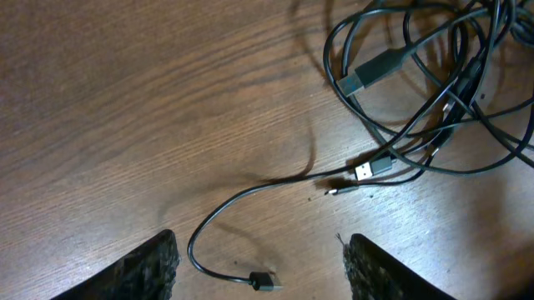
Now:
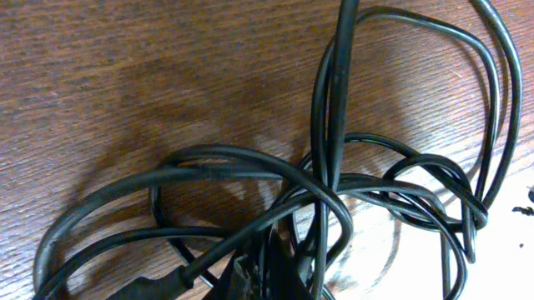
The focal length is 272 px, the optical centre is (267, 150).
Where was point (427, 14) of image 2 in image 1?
out of view
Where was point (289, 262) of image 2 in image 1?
on the gripper
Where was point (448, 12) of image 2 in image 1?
out of view
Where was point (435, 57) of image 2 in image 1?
out of view
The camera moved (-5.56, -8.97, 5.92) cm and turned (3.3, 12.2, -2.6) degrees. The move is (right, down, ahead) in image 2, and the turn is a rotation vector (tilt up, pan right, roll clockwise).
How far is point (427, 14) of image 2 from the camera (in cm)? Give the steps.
Same point in image 1: out of view, so can't triangulate
Estimated depth ≈ 10.8 cm
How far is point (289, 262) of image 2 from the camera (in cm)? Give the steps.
Same point in image 1: it moves with the camera, so can't triangulate
Estimated depth ≈ 7.1 cm
